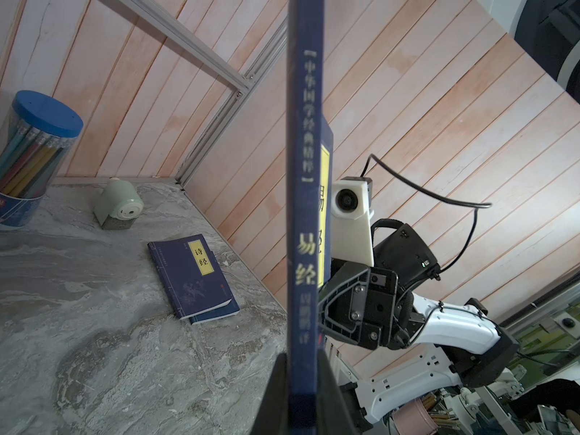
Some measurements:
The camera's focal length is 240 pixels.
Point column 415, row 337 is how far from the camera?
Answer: ~12.8 inches.
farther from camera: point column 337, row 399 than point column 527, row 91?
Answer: No.
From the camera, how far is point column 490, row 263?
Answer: ~26.3 inches.
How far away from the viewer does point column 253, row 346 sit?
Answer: ~23.1 inches.
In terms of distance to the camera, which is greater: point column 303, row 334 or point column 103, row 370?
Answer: Point column 103, row 370.
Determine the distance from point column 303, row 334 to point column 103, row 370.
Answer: ~17.4 inches.
